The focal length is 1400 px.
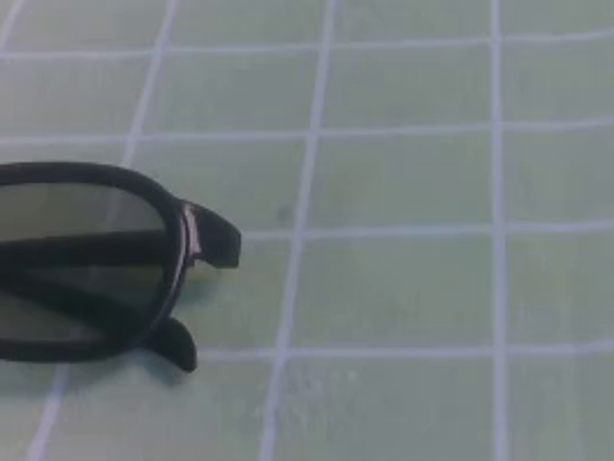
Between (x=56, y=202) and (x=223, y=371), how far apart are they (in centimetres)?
7.4

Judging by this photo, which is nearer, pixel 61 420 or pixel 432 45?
pixel 61 420

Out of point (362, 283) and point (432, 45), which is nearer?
point (362, 283)

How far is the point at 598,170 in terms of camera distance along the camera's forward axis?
373 millimetres

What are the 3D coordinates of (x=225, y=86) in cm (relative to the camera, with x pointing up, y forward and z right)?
(4.3, 42.1, -2.4)

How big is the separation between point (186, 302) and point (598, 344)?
4.04 inches

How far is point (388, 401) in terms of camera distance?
1.051 ft

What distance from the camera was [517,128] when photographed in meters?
0.390

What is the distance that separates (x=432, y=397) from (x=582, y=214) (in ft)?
0.239

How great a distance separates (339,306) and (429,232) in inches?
1.34

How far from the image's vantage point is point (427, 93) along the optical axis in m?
0.407

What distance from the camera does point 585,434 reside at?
1.004ft

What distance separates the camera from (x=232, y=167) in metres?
0.391

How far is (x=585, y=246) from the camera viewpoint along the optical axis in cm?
35.1

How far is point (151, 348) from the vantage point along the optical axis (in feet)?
1.113

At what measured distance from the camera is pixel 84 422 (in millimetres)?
326

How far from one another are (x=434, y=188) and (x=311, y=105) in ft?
0.176

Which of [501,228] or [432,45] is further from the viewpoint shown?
[432,45]

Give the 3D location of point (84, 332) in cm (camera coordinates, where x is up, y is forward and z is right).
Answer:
(-2.5, 34.3, -5.3)

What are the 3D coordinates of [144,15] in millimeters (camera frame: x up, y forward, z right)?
(69, 456, -52)

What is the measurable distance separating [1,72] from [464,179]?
6.07 inches
